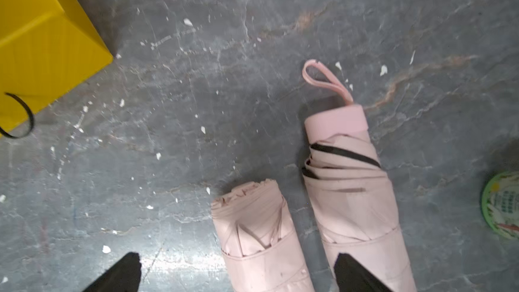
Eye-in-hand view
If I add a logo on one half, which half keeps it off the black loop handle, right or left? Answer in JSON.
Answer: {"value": "right"}
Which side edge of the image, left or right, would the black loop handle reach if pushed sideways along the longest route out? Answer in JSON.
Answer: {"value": "right"}
